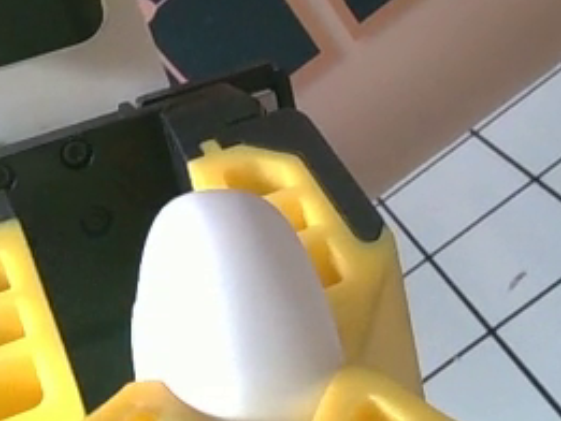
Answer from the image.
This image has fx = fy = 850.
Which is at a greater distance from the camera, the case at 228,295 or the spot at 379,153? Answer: The spot at 379,153 is deeper.
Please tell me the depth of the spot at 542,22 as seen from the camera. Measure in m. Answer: Maybe 0.808 m.
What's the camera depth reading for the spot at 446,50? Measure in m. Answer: Depth: 0.792 m.
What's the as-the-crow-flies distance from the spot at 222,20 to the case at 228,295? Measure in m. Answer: Best guess: 0.661 m.
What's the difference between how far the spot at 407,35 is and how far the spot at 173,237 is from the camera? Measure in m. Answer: Around 0.676 m deeper.
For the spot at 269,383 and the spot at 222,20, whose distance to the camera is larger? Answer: That would be the spot at 222,20.
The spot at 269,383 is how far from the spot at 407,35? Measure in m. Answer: approx 0.724 m
